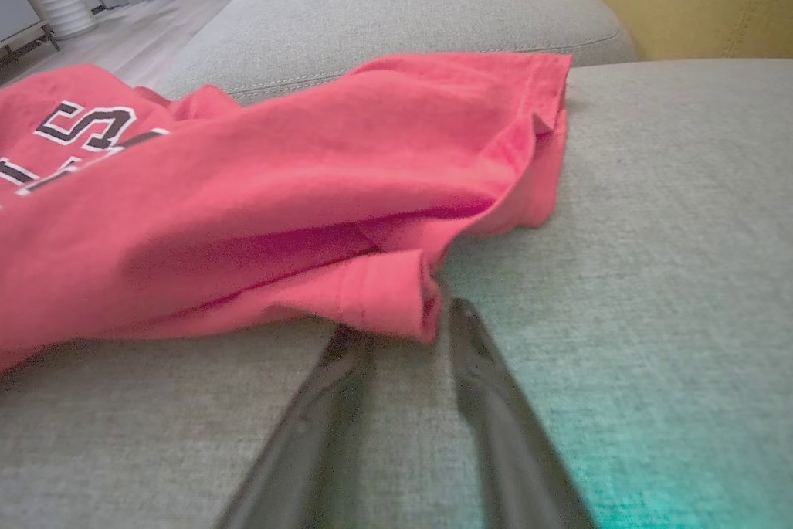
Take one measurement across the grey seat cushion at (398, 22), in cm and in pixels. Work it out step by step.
True span ≈ 49.0 cm
Endpoints: (185, 46), (597, 0)
Span in the image = √((597 − 185)² + (46 − 0)²) = 415 px
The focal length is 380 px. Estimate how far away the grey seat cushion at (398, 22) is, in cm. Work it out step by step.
Distance from the camera = focal length × true span ÷ span in the image = 380 × 49.0 ÷ 415 = 44.9 cm
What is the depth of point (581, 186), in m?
0.14
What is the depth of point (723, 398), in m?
0.08
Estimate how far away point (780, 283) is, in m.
0.10
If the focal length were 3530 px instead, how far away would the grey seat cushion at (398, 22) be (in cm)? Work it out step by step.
Distance from the camera = focal length × true span ÷ span in the image = 3530 × 49.0 ÷ 415 = 416.8 cm
